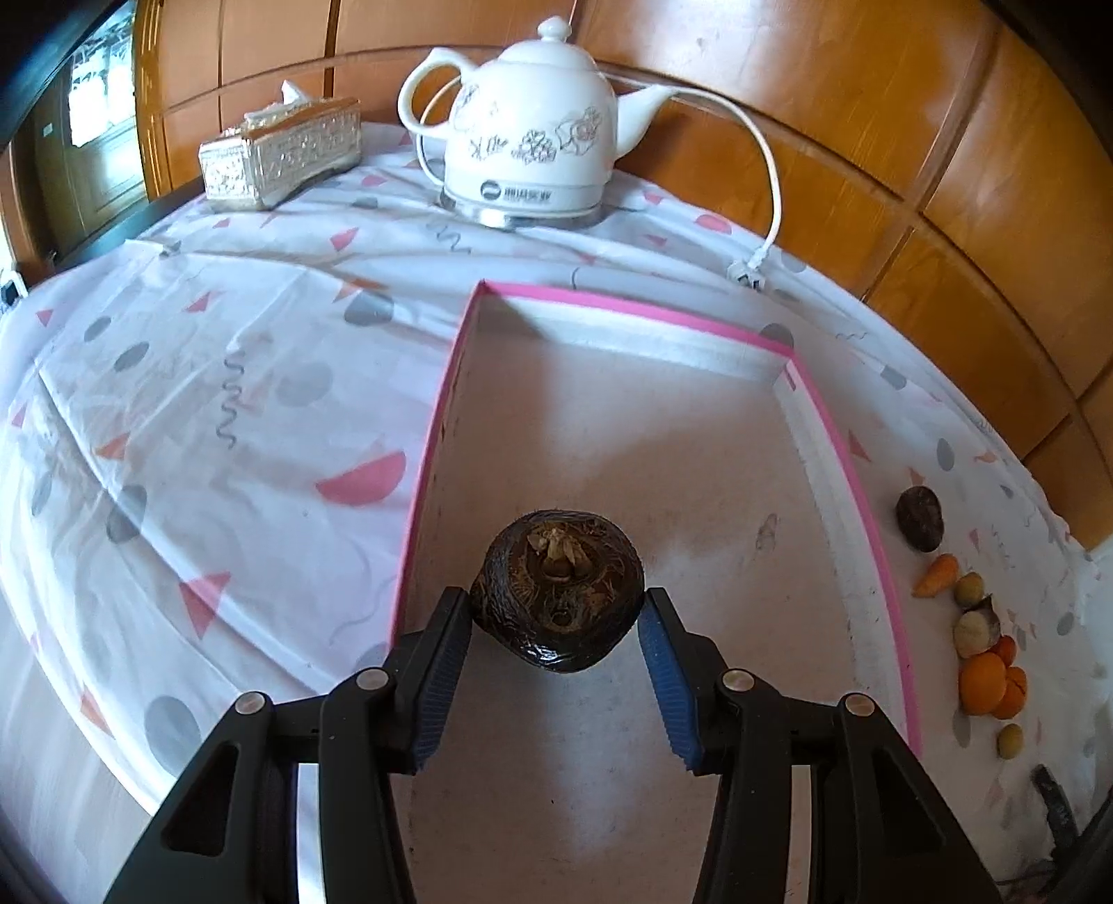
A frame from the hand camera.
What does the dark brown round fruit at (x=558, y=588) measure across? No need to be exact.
~4 cm.
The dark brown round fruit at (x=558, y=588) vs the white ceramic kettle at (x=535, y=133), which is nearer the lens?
The dark brown round fruit.
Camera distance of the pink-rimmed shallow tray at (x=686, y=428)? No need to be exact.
~20 cm.
